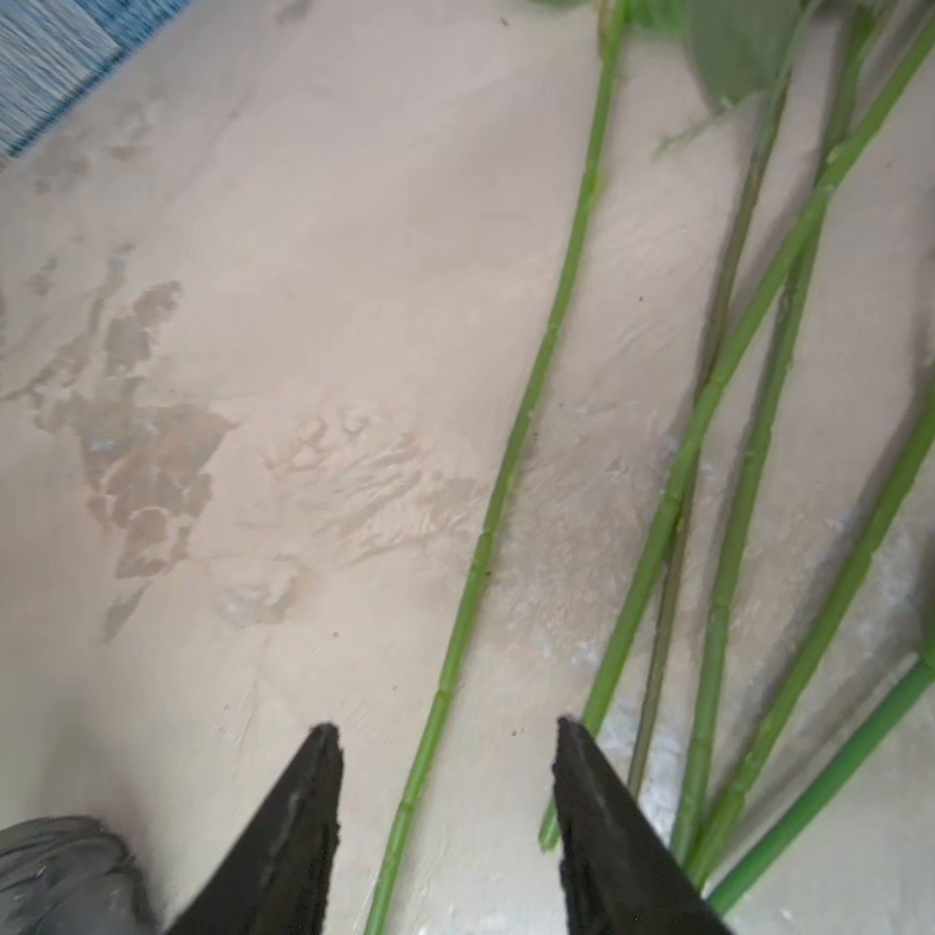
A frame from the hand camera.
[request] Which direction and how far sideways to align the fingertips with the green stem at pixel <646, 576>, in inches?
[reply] Right 2.4 in.
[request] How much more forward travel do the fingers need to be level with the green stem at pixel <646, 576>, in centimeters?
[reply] 6.4 cm.
